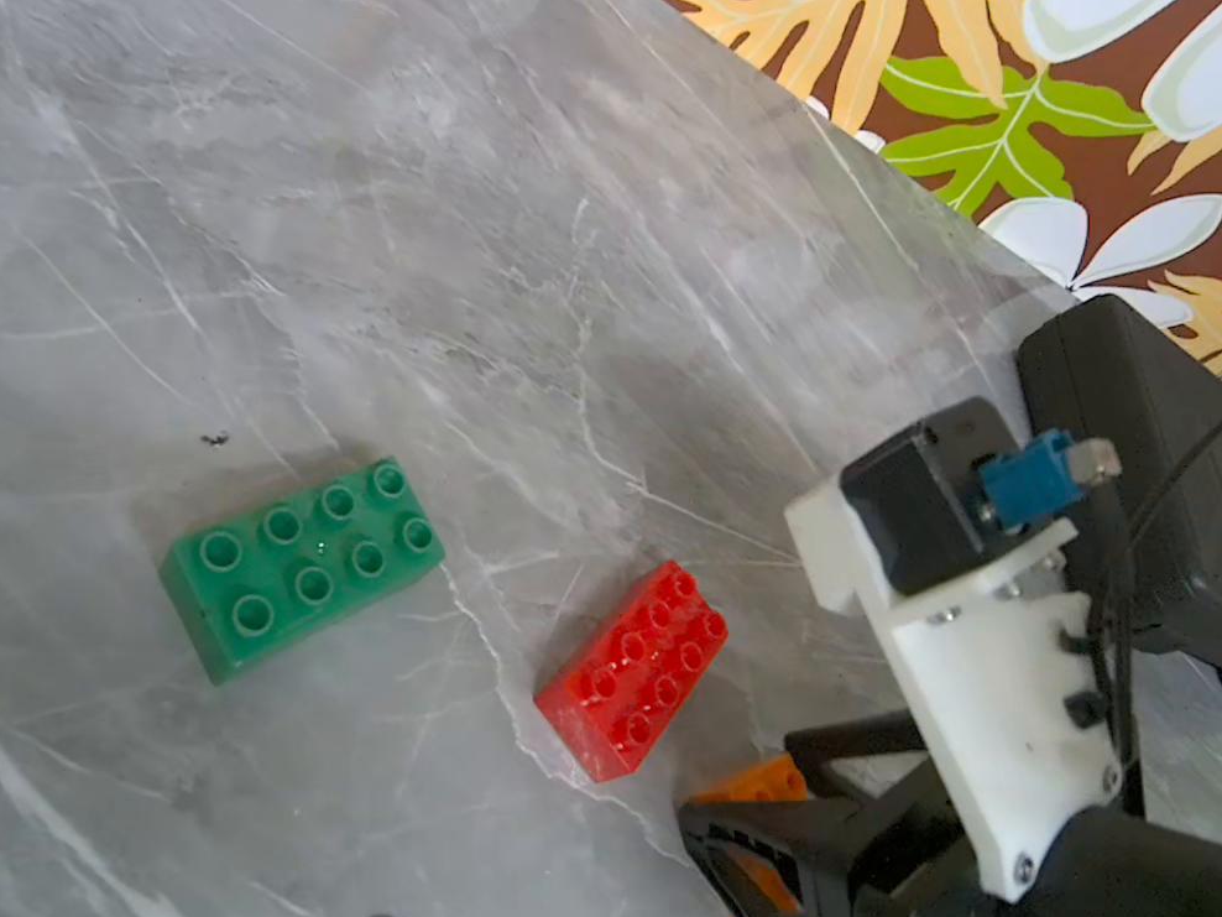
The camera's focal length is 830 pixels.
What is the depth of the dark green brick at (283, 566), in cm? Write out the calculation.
Physical span ≈ 6.6 cm
Edges: (183, 621), (416, 495)
Apparent span = sqrt((416 - 183)^2 + (621 - 495)^2) = 265 px
Depth = focal length * physical span / apparent span = 830 * 6.6 / 265 = 20.7 cm
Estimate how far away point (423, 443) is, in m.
0.267
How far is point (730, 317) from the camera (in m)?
0.385
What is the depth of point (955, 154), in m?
0.575
